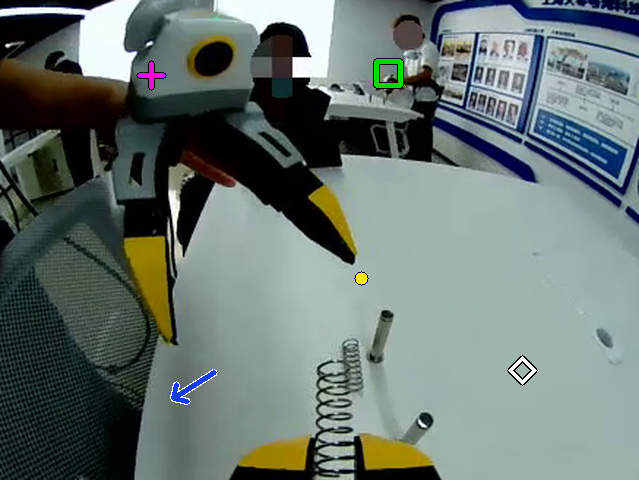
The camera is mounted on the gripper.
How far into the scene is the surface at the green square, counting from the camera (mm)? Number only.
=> 4230
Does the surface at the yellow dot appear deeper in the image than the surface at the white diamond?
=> Yes.
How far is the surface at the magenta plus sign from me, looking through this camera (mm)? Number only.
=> 133
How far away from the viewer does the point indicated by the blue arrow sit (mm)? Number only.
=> 222
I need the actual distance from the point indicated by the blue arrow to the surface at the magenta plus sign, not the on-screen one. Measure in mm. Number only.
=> 246
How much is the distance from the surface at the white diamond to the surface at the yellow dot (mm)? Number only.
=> 225
